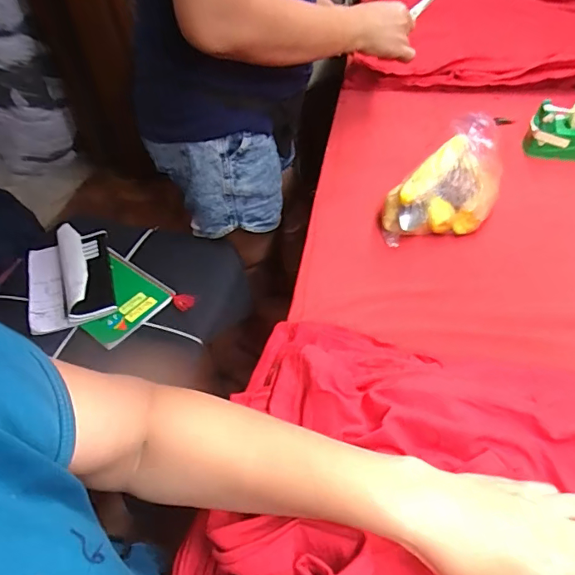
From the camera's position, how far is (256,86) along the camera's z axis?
2.374 feet

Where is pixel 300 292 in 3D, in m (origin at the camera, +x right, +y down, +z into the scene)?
(0.016, 0.007, 0.577)

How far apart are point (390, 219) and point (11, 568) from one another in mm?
553

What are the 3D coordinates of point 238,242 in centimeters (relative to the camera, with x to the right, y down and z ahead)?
(-10.9, -10.0, 102.9)

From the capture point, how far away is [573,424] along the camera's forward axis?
15.03 inches

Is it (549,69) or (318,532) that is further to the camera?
(549,69)

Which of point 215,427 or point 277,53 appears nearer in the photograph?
point 215,427

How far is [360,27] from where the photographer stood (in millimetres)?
692

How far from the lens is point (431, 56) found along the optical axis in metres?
1.042

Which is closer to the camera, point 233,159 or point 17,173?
point 233,159

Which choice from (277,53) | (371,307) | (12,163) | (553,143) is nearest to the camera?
(371,307)

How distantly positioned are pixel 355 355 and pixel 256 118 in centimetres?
48.5

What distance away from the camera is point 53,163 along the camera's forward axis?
2.183 metres

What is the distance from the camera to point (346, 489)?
0.928 ft

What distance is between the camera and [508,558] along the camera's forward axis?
0.257m

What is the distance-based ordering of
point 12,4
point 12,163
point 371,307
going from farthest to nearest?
point 12,163 > point 12,4 > point 371,307

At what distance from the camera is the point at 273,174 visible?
889 mm

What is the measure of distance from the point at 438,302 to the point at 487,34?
912mm

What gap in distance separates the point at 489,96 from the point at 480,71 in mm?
51

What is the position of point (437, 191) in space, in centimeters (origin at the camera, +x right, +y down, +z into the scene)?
(19.8, -12.6, 61.5)

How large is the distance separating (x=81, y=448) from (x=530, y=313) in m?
0.483

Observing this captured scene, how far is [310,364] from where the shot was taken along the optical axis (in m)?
0.439

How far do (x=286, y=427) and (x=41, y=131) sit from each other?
2258 mm
